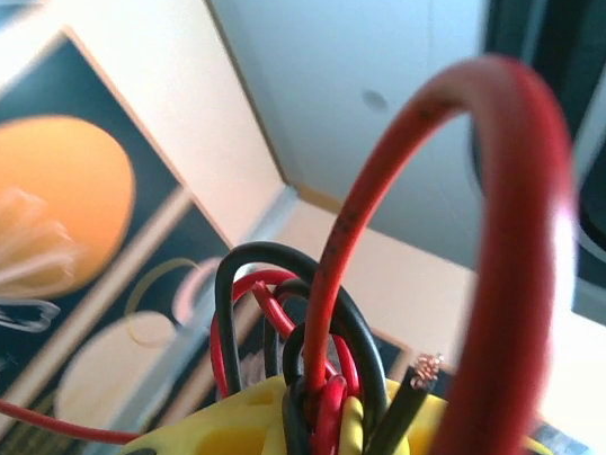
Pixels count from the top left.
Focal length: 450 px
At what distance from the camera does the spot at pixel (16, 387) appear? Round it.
That's 67 cm.
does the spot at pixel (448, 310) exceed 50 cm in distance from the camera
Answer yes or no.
yes
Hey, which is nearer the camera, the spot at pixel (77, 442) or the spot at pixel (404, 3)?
The spot at pixel (77, 442) sits closer.
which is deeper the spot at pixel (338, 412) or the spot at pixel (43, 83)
The spot at pixel (43, 83) is more distant.
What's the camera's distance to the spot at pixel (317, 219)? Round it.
That's 105 cm.
